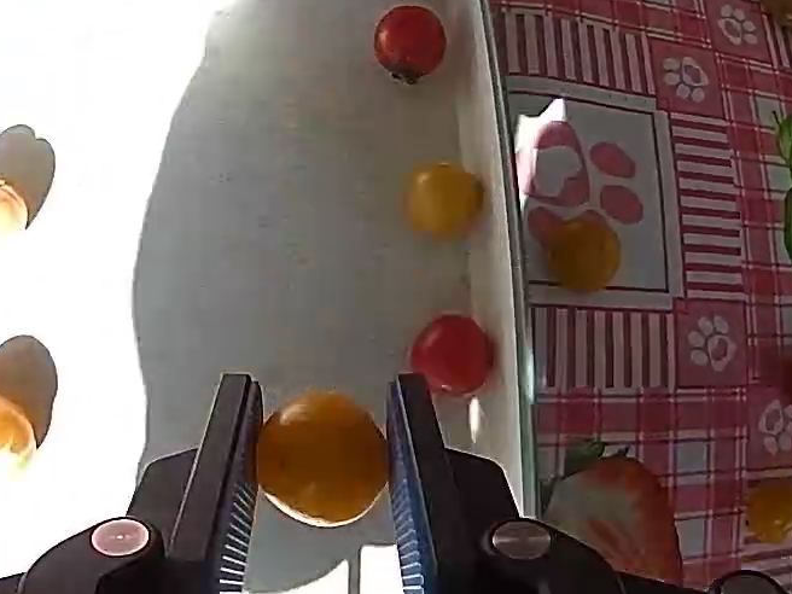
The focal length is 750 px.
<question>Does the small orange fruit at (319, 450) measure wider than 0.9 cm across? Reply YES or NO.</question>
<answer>YES</answer>
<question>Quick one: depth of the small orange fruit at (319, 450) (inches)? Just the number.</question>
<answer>4.4</answer>
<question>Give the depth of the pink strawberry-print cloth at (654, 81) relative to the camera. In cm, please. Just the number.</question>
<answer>23.9</answer>
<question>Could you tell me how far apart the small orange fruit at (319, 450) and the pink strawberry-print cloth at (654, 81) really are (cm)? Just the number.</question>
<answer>19.0</answer>
